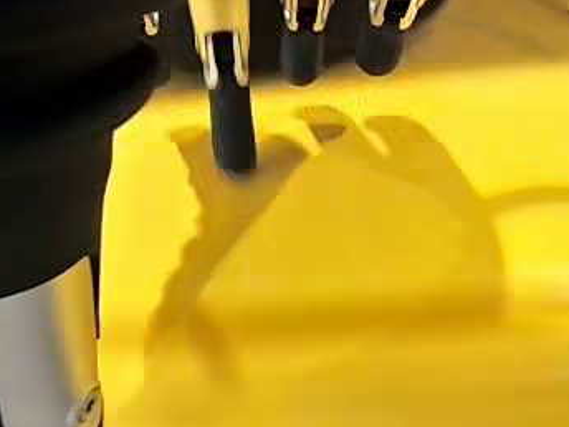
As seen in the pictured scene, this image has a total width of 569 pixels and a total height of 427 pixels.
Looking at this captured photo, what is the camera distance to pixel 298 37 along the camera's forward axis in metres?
0.150

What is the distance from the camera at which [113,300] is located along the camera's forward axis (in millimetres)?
144

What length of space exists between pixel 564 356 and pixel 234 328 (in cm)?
7.9

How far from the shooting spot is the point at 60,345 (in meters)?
0.072

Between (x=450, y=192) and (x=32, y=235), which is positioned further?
(x=450, y=192)

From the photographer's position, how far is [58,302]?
0.069 meters

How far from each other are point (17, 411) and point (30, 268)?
0.94 inches

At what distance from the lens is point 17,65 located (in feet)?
0.156

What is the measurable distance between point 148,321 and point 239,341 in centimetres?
2.5

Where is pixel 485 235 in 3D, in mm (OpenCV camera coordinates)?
(59, 6, 155)

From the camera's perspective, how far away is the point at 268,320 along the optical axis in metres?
0.138

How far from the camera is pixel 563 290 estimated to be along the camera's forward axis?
14.1cm

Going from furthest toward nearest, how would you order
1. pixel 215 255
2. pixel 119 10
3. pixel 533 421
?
pixel 215 255, pixel 533 421, pixel 119 10

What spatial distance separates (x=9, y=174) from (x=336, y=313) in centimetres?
9.9

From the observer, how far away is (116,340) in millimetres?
135

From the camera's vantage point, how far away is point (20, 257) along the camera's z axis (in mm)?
61

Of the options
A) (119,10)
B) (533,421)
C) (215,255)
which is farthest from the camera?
(215,255)

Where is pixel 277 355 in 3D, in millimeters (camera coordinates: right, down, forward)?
(-2, 34, 131)

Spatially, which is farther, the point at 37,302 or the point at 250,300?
the point at 250,300

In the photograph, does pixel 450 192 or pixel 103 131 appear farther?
pixel 450 192

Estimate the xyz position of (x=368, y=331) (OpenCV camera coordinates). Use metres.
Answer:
(0.021, 0.029, 0.134)

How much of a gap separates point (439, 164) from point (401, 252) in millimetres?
43
